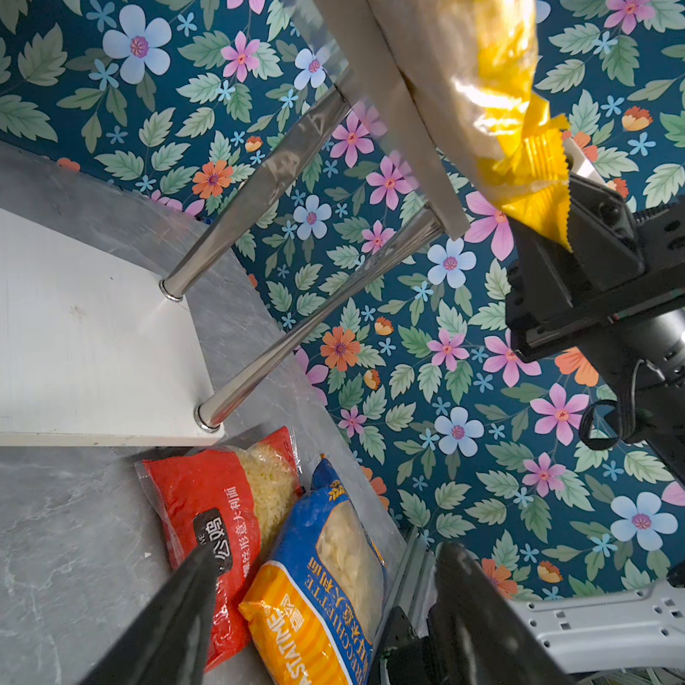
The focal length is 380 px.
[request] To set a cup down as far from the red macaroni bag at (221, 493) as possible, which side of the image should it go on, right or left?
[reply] right
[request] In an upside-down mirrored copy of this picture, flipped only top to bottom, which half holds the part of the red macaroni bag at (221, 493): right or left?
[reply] left
